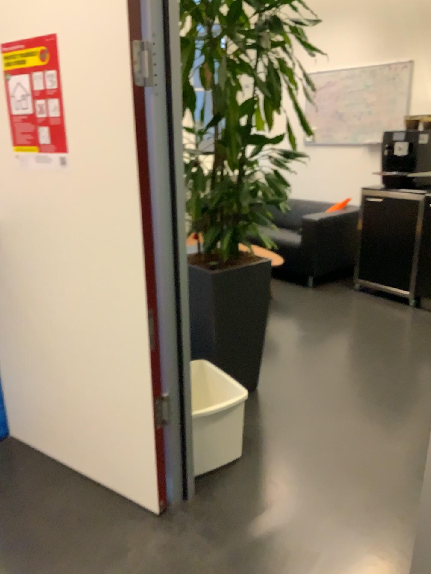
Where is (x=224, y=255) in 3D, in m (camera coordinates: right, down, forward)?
(0.05, -0.12, 2.37)

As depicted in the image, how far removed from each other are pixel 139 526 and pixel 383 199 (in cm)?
307

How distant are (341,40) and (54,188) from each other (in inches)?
151

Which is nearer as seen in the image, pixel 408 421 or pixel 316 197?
pixel 408 421

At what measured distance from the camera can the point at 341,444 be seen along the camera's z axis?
7.23 ft

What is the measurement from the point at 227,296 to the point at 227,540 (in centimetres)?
106

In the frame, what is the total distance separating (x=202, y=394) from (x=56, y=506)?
0.70m

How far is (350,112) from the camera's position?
15.0 feet

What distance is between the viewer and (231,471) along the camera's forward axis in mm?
2053

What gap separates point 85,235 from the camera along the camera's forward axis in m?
1.61

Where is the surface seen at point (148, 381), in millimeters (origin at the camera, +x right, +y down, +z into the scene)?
(-225, 341, 1639)

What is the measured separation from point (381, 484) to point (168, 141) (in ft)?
5.11

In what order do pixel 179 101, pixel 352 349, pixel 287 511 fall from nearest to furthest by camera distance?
pixel 287 511
pixel 179 101
pixel 352 349

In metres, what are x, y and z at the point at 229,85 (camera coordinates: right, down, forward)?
(0.06, -0.86, 2.12)

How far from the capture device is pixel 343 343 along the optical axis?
10.7ft

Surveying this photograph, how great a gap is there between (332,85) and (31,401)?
12.9 feet

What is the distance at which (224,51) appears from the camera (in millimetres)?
2145

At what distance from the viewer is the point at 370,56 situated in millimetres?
4344

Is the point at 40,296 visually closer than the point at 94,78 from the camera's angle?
No

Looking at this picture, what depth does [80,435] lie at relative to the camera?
193 centimetres

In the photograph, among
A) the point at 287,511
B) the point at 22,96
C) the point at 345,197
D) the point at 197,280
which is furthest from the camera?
the point at 345,197

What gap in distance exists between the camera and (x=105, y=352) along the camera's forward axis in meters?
1.71

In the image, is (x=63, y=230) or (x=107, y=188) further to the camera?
(x=63, y=230)
